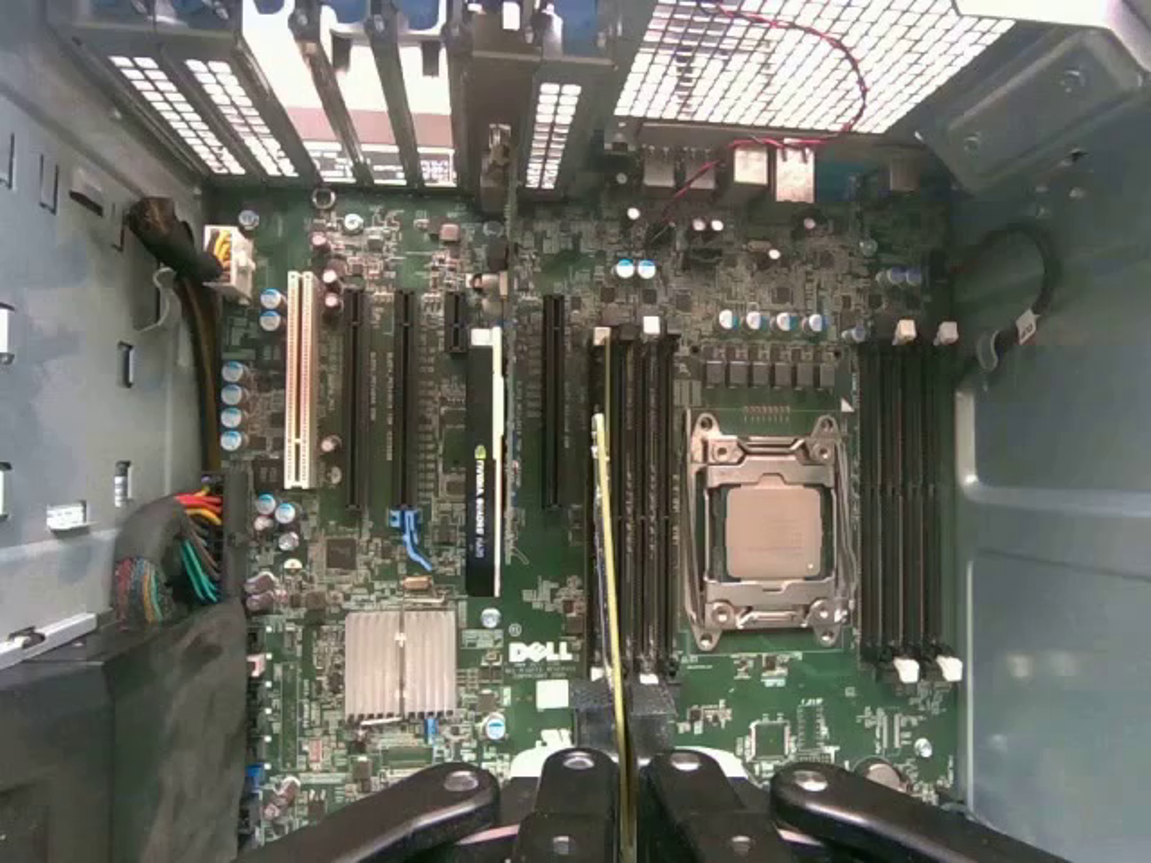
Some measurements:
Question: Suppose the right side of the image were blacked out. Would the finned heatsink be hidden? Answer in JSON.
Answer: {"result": "no"}

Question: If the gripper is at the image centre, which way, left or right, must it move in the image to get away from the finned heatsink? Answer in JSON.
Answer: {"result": "right"}

